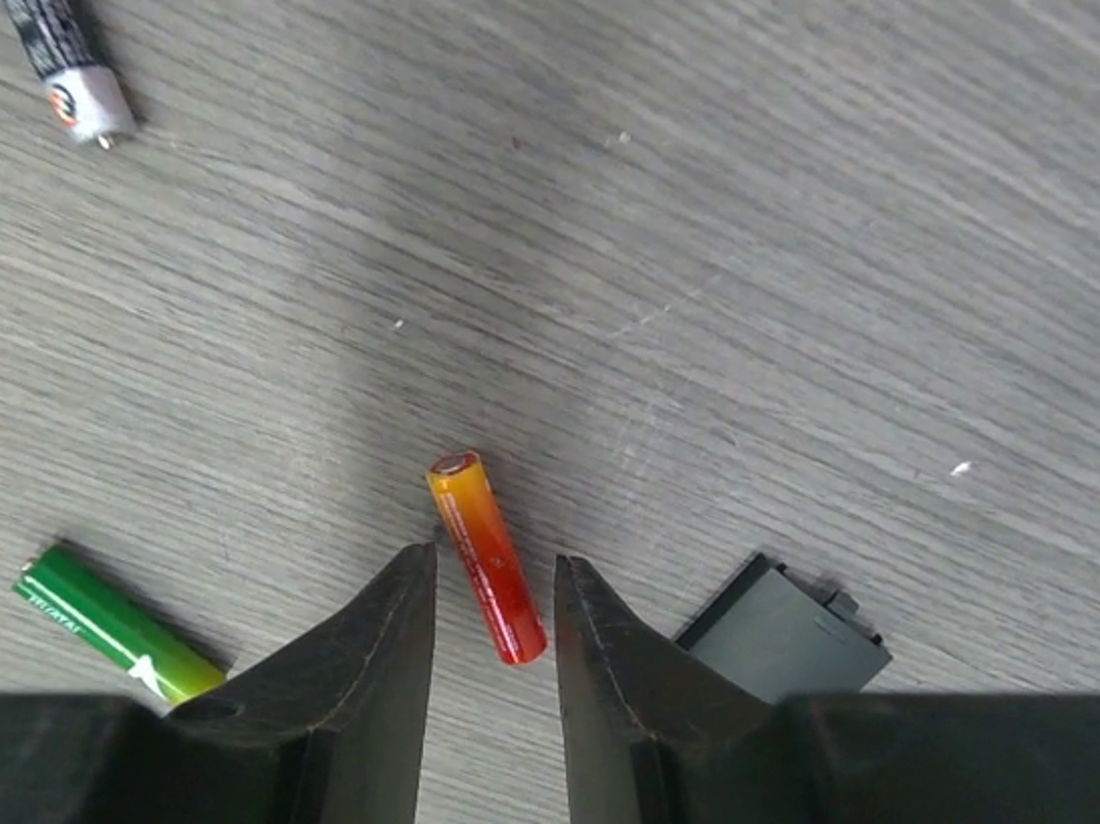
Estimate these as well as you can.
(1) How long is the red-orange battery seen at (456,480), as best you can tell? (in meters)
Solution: ~0.043 m
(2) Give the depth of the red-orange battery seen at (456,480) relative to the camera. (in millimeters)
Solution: ~140 mm
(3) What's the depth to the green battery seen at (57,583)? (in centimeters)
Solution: ~14.4 cm
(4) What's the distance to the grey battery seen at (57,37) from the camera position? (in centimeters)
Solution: ~11.2 cm
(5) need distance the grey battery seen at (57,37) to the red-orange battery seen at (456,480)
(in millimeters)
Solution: ~89 mm
